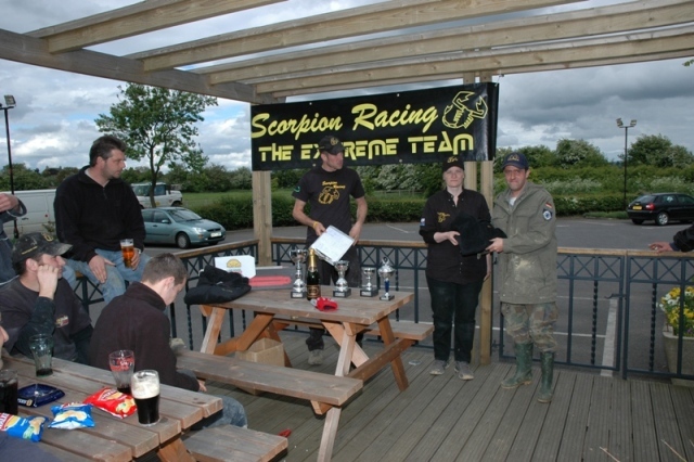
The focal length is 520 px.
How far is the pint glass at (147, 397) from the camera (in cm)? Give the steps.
Opposite edges: (146, 369), (146, 425)
Real span: about 17.3 cm
Span in pixels = 425 - 369 = 56 px
Depth = focal length * real span / span in pixels = 520 * 17.3 / 56 = 160.6 cm
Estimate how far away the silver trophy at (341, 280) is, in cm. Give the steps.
Opposite edges: (342, 260), (342, 297)
Real span: about 25.0 cm
Span in pixels = 297 - 260 = 37 px
Depth = focal length * real span / span in pixels = 520 * 25.0 / 37 = 351.4 cm
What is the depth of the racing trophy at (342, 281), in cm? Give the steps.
Opposite edges: (342, 260), (342, 297)
Real span: about 25.0 cm
Span in pixels = 297 - 260 = 37 px
Depth = focal length * real span / span in pixels = 520 * 25.0 / 37 = 351.4 cm
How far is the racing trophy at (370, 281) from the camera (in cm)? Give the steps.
Opposite edges: (369, 267), (369, 296)
Real span: about 19.9 cm
Span in pixels = 296 - 267 = 29 px
Depth = focal length * real span / span in pixels = 520 * 19.9 / 29 = 356.8 cm
